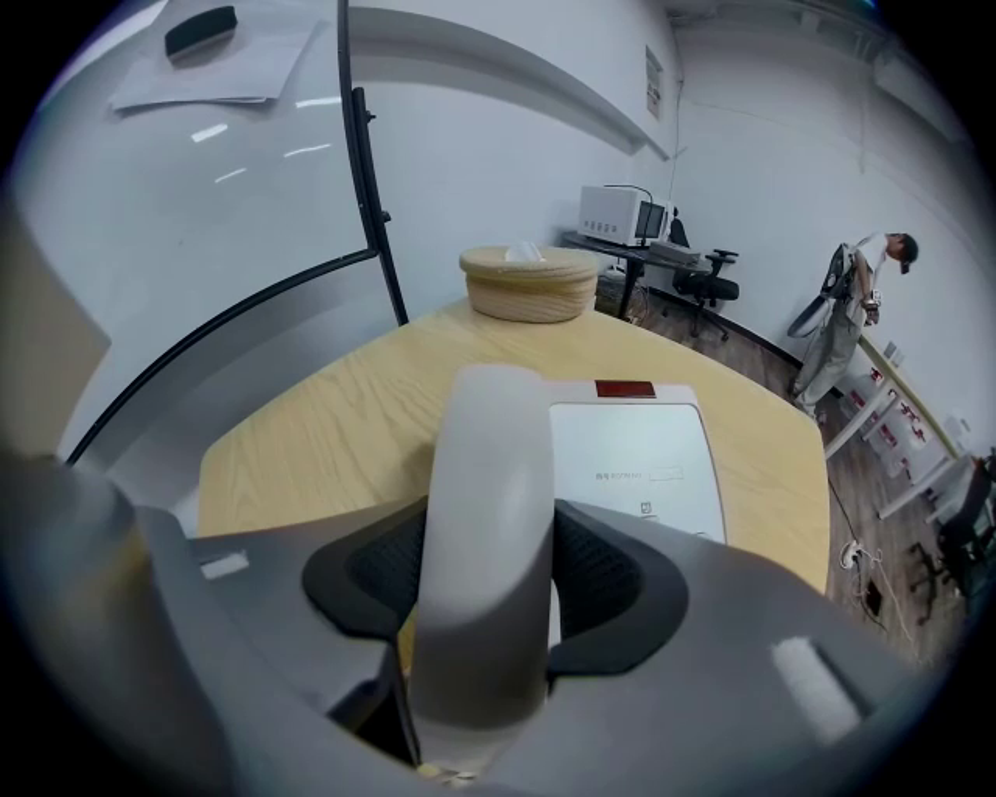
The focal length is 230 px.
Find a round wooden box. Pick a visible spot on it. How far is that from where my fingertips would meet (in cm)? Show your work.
Where the fingertips would meet: at (484, 503), depth ~ 10.7 cm
Round wooden box: at (529, 285), depth ~ 29.8 cm
Ahead = object depth - fingertip depth = 29.8 - 10.7 = 19.1 cm
Right of the fingertips ~ 4.9 cm
Down from the fingertips ~ -19.7 cm
Straight-line distance = sqrt(ahead**2 + right**2 + down**2) = sqrt(19.1**2 + 4.9**2 + (-19.7)**2) = 27.9 cm
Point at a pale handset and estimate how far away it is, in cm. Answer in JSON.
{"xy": [490, 516], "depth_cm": 7.7}
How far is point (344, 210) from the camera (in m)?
0.318
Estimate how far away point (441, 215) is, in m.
0.710
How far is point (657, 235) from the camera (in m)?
0.903
